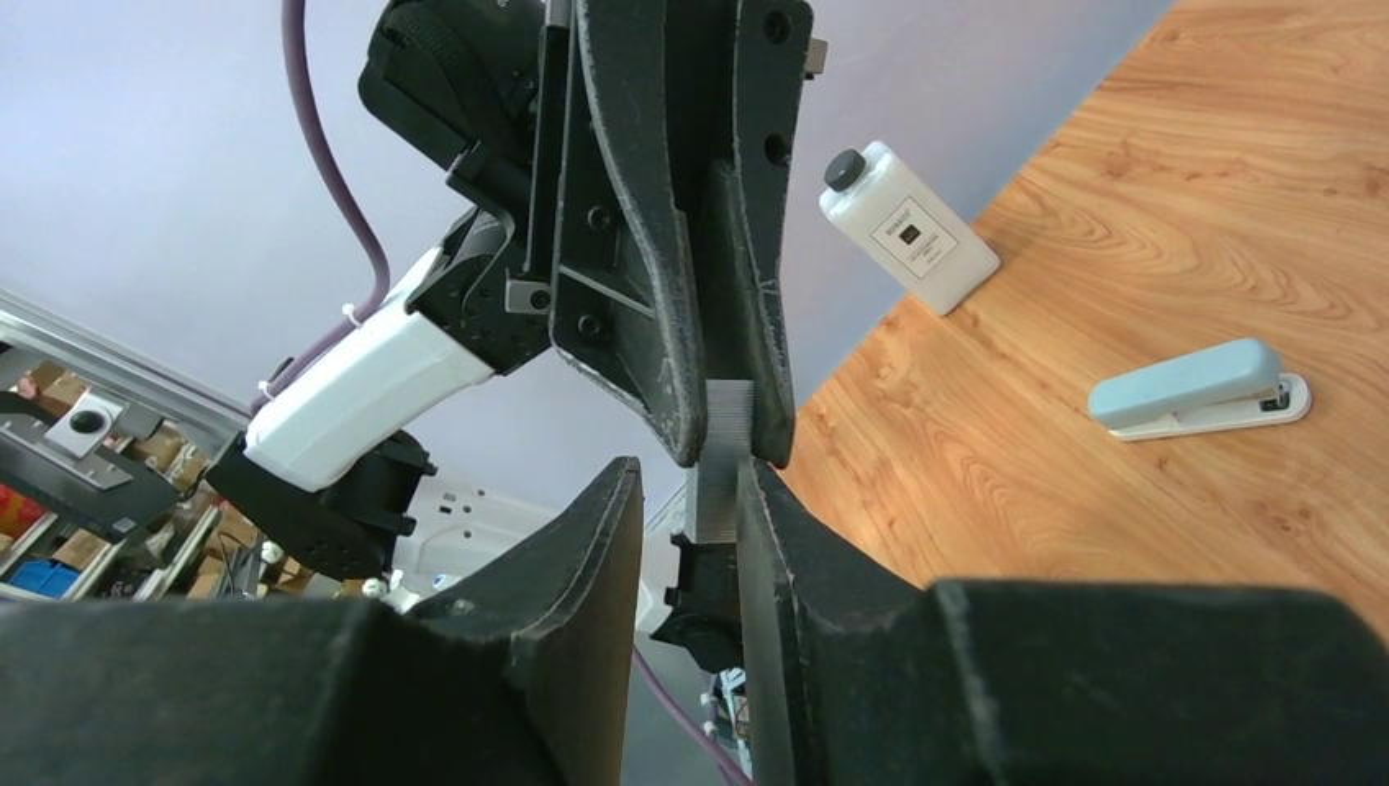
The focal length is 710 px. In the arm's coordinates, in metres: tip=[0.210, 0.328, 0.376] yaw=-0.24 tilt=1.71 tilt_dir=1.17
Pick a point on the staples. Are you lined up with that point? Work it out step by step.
Staples: pixel (723, 451)
Spot straight below the gripper: (693, 495)
Error right in the picture ~ 0.012 m
Error up in the picture ~ 0.002 m
Picture right, in the arm's axes = (cos(yaw), sin(yaw)) = (cos(-0.24), sin(-0.24)) = (0.971, -0.238)
Picture up, in the arm's axes = (-sin(yaw), cos(yaw)) = (0.238, 0.971)
Move = error right * picture right + error up * picture up = 0.012 * (0.971, -0.238) + 0.002 * (0.238, 0.971) = (0.012, -0.001) m
New position = tip + move = (0.210, 0.328) + (0.012, -0.001) = (0.222, 0.327) m
Distance to move = sqrt(0.012**2 + (-0.001)**2) = 0.012 m
Lined up (within 0.02 m)? 0.012 < 0.02, so yes
